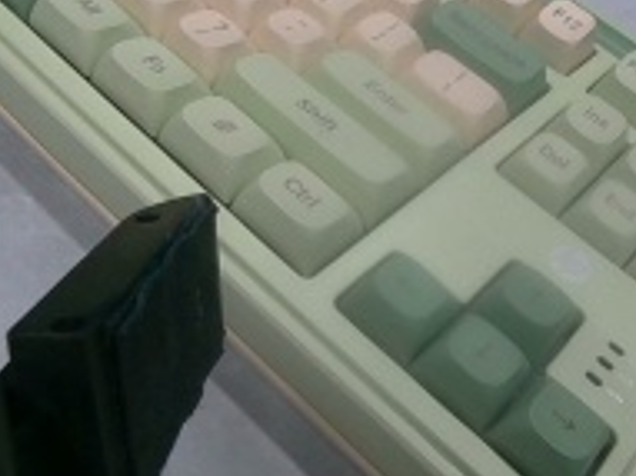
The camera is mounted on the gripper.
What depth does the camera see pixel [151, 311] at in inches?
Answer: around 3.1 inches
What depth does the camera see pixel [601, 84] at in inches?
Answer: around 7.6 inches
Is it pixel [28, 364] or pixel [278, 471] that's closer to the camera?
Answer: pixel [28, 364]
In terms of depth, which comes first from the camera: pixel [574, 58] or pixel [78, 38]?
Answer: pixel [78, 38]
